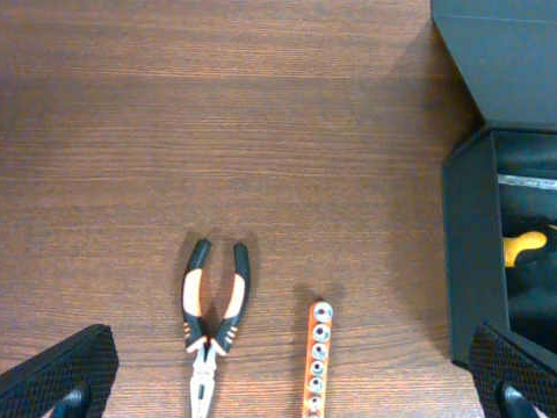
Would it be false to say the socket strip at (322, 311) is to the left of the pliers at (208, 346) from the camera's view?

Yes.

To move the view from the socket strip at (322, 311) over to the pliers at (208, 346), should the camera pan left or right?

Left.

